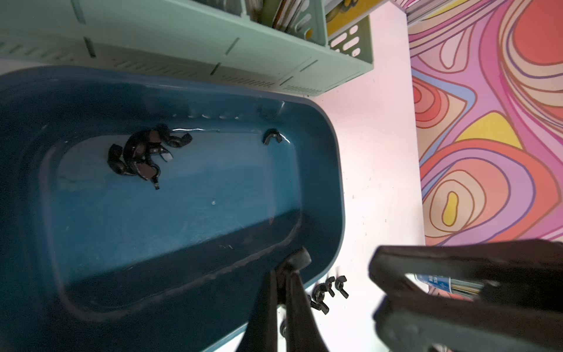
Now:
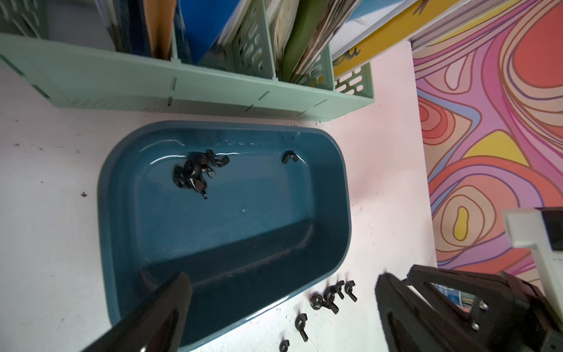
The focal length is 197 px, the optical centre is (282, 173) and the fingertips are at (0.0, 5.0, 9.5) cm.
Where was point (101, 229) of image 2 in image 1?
out of view
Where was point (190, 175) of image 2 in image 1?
[132, 156]
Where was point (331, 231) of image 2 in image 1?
[321, 223]
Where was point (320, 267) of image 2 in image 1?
[311, 266]
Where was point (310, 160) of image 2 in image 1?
[297, 140]
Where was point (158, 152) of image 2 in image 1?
[81, 124]
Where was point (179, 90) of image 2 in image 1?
[94, 24]
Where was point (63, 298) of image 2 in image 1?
out of view
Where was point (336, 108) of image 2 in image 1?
[328, 74]
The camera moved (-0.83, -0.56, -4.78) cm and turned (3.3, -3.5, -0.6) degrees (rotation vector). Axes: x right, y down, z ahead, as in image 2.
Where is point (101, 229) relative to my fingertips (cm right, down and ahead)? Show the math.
In image 1: out of view, so can't triangulate
Estimated depth ≈ 12.5 cm
Right of the camera ≈ -11.6 cm
Down from the camera ≈ 3.4 cm
Offset = (right, down, depth) − fingertips = (-11.6, 3.4, 12.5) − (0.0, 5.0, 9.5) = (-11.6, -1.6, 3.0) cm
Between the fingers? no
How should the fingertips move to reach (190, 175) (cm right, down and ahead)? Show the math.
In image 1: (132, 156)
Lens distortion: small
Without the rotation = (132, 156) rotated by (-3.3, 3.5, 0.6) degrees = (151, 166)
Parallax in x = 151 − 190 = -39 px
Pixels from centre = 151 − 282 = -131 px
Depth = (focal length × move right − pixels from centre × move ahead) ÷ parallax = (197 × (-0.83) − (-131) × (-4.78)) ÷ (-39) = (-163.51 − 626.18) ÷ (-39) = -789.69 ÷ (-39) = 20.2 cm
Right of the camera = (x − centre x) × depth ÷ focal length = (190 − 282) × 20.2 ÷ 197 = -9.4 cm
Down from the camera = (y − centre y) × depth ÷ focal length = (175 − 173) × 20.2 ÷ 197 = 0.2 cm
Offset = (right, down, depth) − fingertips = (-9.4, 0.2, 20.2) − (0.0, 5.0, 9.5) = (-9.4, -4.8, 10.7) cm
Between the fingers? no
